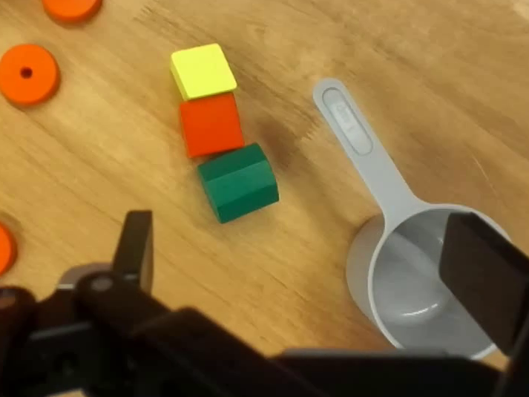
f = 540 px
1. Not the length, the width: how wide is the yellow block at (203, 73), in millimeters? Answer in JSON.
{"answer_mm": 32}
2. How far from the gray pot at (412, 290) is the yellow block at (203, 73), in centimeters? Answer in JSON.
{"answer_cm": 19.0}
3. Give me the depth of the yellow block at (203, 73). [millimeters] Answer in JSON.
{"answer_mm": 310}
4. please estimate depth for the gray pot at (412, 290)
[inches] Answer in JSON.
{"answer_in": 13.6}
